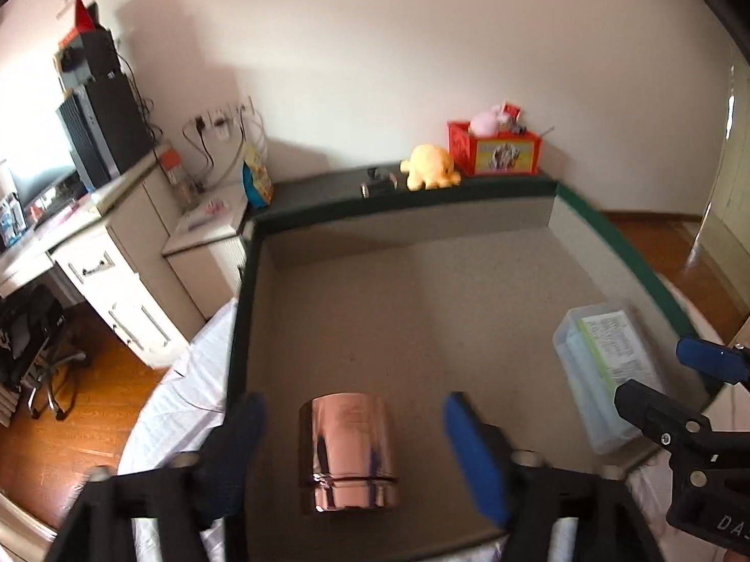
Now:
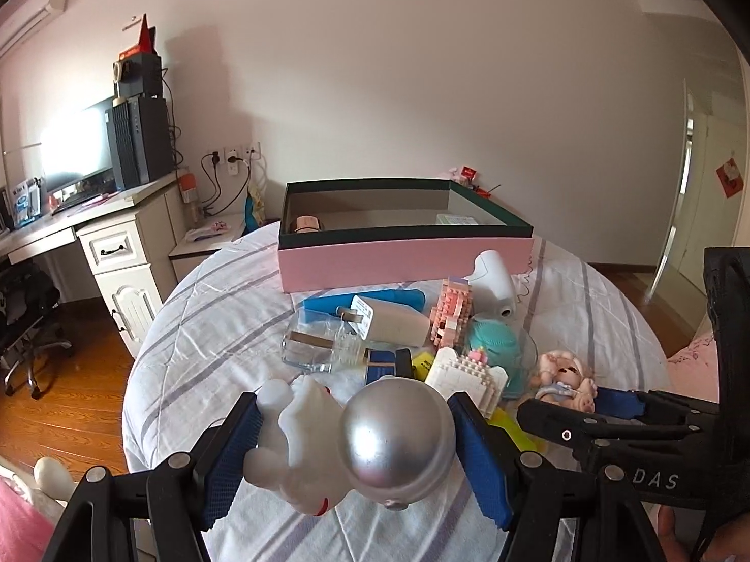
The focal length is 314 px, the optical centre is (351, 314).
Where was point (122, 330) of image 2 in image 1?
[128, 342]
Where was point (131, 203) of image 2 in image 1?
[97, 214]
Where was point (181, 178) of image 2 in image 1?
[162, 157]
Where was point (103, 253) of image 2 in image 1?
[85, 272]
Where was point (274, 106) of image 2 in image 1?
[260, 51]
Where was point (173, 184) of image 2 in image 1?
[152, 168]
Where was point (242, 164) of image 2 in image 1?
[233, 125]
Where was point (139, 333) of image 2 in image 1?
[147, 342]
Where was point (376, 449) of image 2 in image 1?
out of view
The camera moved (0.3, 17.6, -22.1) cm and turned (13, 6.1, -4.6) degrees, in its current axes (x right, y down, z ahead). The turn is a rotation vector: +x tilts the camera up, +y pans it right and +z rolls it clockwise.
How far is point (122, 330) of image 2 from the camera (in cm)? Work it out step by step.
Match in image 1: (128, 342)
Lens distortion: too large to triangulate
Estimated depth ≈ 107.2 cm
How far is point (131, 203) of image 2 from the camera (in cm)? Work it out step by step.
Match in image 1: (97, 214)
Lens distortion: too large to triangulate
Estimated depth ≈ 80.4 cm
